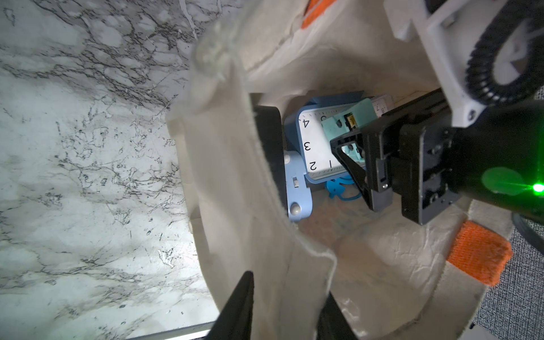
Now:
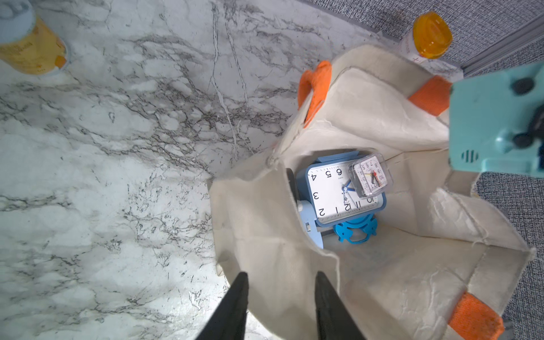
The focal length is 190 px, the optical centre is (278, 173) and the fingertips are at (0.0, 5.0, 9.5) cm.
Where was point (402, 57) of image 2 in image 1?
out of view
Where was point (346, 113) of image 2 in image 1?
[358, 34]
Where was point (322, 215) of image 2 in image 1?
[313, 170]
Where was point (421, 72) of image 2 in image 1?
out of view
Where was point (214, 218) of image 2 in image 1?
[182, 169]
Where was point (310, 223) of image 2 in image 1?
[298, 178]
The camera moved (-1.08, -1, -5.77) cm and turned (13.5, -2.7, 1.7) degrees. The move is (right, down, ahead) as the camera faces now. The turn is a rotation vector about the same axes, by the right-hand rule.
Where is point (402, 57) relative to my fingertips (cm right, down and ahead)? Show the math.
In image 1: out of view, so can't triangulate
Estimated depth ≈ 18.6 cm
Right of the camera ≈ 12.2 cm
Down from the camera ≈ -10.6 cm
From the fingertips = (right, down, depth) − fingertips = (12.2, -10.6, 18.6) − (0.0, 5.0, 9.5) = (12.2, -15.6, 9.1) cm
Between the fingers? no
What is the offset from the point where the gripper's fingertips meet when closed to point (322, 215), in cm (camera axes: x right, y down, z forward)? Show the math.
In image 1: (313, 170)
Lens distortion: small
Corrected for the turn = (313, 170) rotated by (-13.5, 2.7, -1.7) degrees = (324, 214)
Disparity in x = 324 − 322 = 2 px, too small to triangulate
Estimated depth ≈ 30.9 cm
Right of the camera ≈ 7.2 cm
Down from the camera ≈ 6.5 cm
From the fingertips = (right, down, depth) − fingertips = (7.2, 6.5, 30.9) − (0.0, 5.0, 9.5) = (7.2, 1.5, 21.4) cm
Between the fingers? no
